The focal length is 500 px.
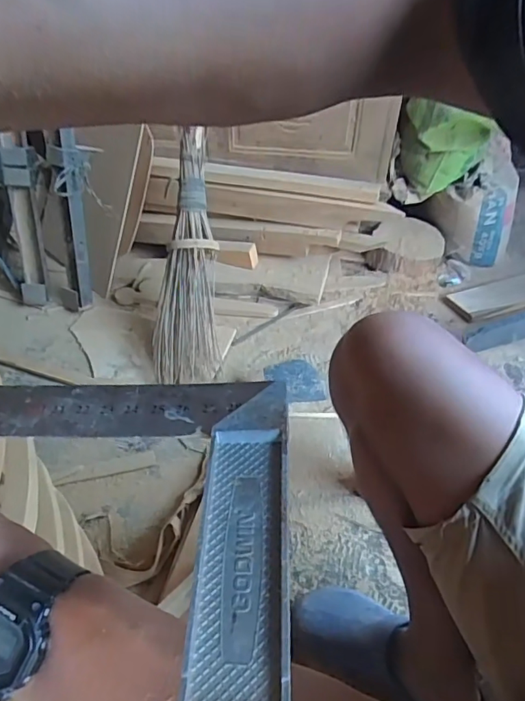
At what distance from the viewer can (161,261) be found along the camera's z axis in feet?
4.121

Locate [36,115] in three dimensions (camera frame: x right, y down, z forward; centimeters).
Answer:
(-7.8, -7.9, 18.2)

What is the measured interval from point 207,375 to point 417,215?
0.637 metres

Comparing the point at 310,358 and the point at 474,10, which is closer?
the point at 474,10

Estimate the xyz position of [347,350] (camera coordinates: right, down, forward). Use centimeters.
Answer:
(8.0, 0.4, 49.0)

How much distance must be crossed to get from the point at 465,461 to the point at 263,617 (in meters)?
0.351

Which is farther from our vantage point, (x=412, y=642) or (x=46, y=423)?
(x=412, y=642)

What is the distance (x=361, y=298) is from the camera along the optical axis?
47.38 inches

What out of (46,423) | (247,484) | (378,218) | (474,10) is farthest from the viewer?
(378,218)

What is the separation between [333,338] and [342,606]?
597 millimetres

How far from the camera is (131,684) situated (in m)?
0.166

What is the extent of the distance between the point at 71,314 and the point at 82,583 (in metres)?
1.069

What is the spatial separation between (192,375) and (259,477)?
34.16 inches

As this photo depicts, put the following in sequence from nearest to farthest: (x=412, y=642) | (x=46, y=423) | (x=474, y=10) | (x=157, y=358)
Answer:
(x=46, y=423)
(x=474, y=10)
(x=412, y=642)
(x=157, y=358)

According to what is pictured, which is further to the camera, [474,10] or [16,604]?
[474,10]

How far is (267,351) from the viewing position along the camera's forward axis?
109.1 cm

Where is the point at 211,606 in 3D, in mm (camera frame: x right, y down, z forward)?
(-14, 72, 131)

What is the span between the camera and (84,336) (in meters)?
1.121

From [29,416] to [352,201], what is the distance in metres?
1.031

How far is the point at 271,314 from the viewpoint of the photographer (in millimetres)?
1164

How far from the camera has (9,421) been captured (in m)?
0.188

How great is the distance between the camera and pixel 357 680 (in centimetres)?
57.2

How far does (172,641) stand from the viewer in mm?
180
